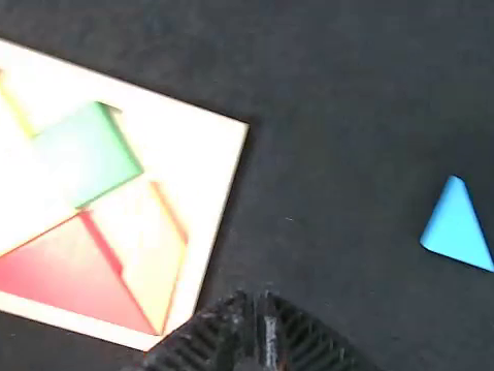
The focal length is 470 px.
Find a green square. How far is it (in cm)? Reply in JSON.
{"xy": [89, 157], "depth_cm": 21.0}
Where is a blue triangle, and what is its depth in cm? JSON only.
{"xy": [453, 235], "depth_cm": 21.5}
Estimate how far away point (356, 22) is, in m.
0.20
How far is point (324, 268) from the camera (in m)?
0.23
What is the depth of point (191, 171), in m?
0.21
